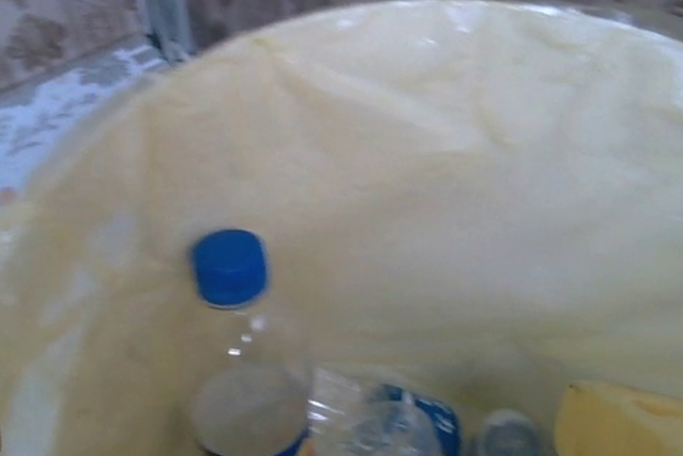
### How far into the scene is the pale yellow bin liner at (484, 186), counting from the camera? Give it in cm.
25.1

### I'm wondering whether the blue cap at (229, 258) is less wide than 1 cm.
No

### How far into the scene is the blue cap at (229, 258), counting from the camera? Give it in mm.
222

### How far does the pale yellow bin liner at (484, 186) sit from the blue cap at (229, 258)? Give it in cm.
11.8

